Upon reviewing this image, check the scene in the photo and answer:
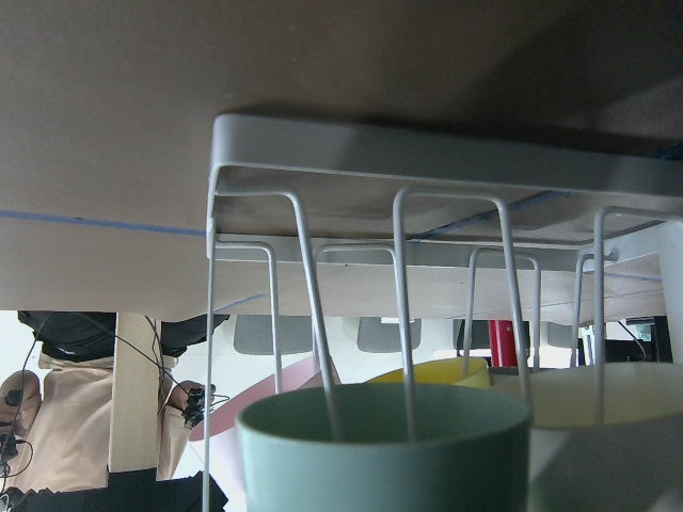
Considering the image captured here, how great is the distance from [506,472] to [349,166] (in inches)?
3.33

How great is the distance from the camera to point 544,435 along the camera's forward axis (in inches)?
5.27

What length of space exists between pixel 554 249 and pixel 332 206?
16.5cm

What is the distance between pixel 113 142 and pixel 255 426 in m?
0.09

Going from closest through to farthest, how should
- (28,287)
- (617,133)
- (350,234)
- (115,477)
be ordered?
(617,133) → (350,234) → (28,287) → (115,477)

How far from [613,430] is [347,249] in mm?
153

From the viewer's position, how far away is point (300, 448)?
100mm

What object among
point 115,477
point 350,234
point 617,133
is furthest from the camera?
point 115,477

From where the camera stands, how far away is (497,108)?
13.4cm

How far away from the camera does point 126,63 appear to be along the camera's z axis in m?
0.11

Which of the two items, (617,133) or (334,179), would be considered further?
(334,179)

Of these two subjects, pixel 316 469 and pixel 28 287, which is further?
pixel 28 287

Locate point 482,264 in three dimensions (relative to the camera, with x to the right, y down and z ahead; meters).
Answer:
(0.082, 0.003, 0.289)

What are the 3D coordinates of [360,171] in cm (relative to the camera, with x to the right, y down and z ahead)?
(0.5, -2.4, 13.8)

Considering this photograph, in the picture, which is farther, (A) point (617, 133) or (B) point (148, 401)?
(B) point (148, 401)

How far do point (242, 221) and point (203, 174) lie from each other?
0.06m

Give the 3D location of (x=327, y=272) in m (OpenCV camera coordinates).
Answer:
(-0.011, 0.010, 0.372)

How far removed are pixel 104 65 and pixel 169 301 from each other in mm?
420

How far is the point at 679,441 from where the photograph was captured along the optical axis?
4.94 inches

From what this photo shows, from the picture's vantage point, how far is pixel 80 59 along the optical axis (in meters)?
0.11

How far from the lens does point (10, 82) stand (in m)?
0.12

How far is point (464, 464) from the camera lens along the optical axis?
99mm

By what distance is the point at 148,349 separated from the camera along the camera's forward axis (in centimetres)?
118.0
